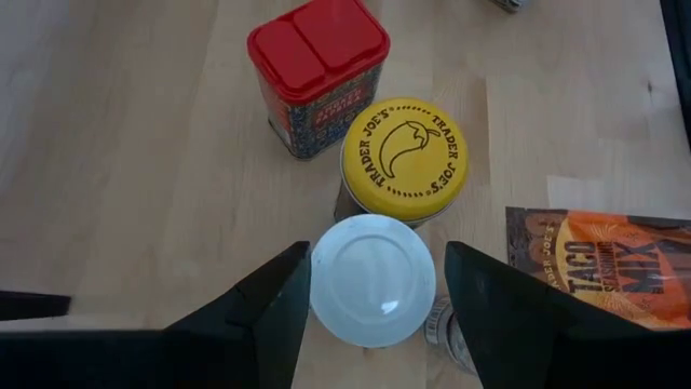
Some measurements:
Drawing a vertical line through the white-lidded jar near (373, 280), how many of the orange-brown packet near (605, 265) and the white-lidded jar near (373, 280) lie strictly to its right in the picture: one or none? one
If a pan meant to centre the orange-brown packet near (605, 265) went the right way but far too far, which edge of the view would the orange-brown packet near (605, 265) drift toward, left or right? left
